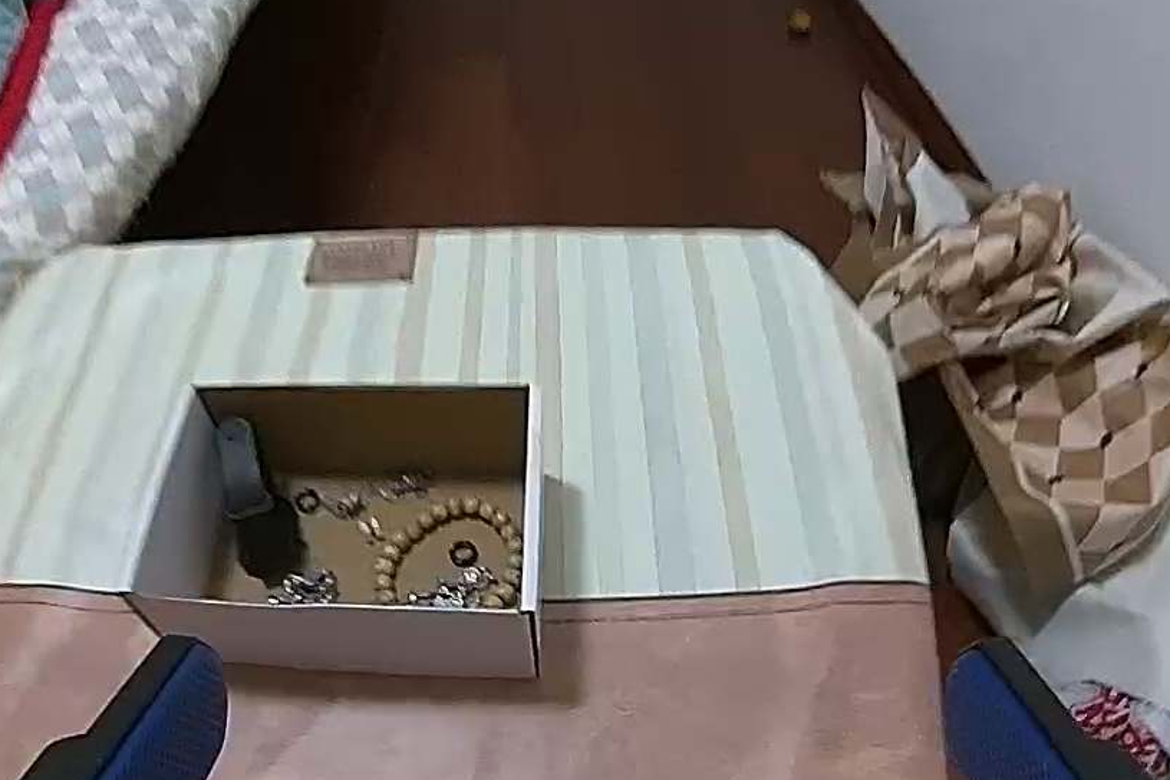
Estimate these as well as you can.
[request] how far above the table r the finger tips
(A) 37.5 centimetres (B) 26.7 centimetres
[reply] B
